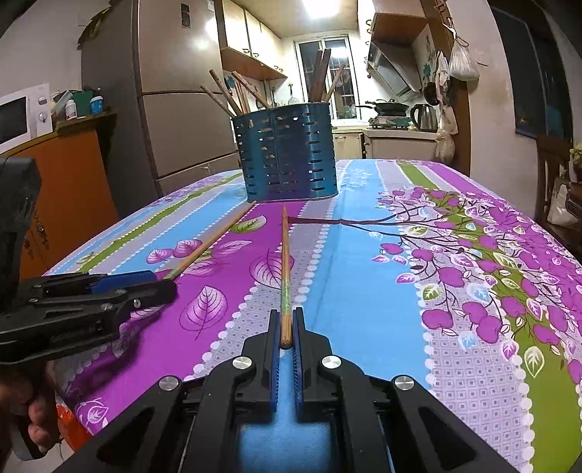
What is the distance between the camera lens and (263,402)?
0.063m

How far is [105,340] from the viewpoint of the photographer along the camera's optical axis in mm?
84

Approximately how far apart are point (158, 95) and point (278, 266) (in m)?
0.925

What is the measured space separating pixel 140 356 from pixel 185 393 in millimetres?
78

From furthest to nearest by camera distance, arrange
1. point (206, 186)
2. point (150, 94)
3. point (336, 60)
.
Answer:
point (336, 60) → point (150, 94) → point (206, 186)

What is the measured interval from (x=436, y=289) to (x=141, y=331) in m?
0.203

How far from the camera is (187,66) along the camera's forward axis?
2.641 ft

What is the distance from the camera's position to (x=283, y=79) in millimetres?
2906

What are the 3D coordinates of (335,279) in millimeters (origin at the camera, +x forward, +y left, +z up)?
(164, -31, -30)

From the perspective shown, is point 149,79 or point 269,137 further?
point 149,79

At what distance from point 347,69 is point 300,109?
342.6 cm

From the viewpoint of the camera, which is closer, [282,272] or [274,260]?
[282,272]

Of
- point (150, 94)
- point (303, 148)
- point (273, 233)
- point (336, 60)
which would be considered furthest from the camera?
point (336, 60)

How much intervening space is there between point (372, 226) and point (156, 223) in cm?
33.7

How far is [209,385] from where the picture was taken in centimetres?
6.3

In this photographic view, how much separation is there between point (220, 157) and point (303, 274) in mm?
1099

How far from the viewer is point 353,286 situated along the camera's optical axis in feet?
0.504

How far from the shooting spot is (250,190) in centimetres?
36.9

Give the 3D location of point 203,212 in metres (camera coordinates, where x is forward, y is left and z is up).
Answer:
(0.369, 0.142, 0.040)

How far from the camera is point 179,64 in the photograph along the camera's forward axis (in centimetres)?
76.1

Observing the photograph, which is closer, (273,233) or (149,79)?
(273,233)

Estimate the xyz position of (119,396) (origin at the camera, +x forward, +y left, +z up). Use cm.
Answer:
(8.3, 9.4, -8.6)

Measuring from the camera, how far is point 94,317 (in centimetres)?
8.1
